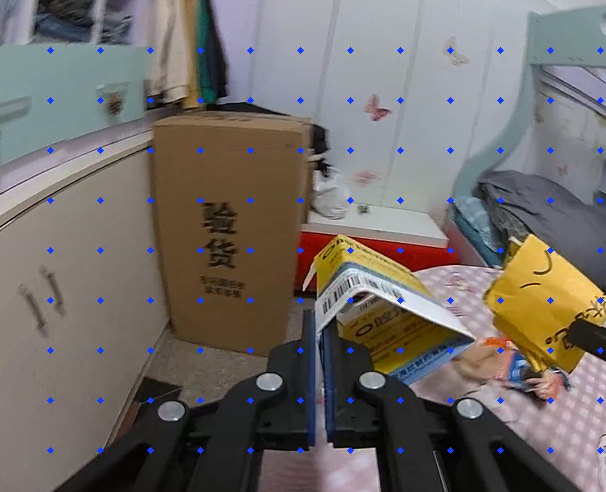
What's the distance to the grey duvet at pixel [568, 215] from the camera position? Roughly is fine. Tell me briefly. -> Depth: 97 centimeters.
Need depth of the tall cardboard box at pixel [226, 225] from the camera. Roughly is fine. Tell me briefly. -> Looks like 89 centimeters.
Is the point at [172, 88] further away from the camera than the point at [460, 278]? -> yep
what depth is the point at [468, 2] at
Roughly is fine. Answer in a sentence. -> I'd say 102 centimeters.
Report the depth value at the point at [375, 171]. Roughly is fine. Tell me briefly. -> Maybe 149 centimeters.
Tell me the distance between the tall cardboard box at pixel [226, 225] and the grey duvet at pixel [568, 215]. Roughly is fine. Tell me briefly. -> 134 centimeters or so.
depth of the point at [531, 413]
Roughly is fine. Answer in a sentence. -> I'd estimate 22 centimeters.
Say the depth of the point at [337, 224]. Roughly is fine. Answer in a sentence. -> It's 132 centimeters away.
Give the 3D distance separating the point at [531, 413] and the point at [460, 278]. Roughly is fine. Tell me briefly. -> Just about 26 centimeters.
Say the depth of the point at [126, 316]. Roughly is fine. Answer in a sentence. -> I'd estimate 81 centimeters.
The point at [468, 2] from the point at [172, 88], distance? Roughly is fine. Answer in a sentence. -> The distance is about 141 centimeters.
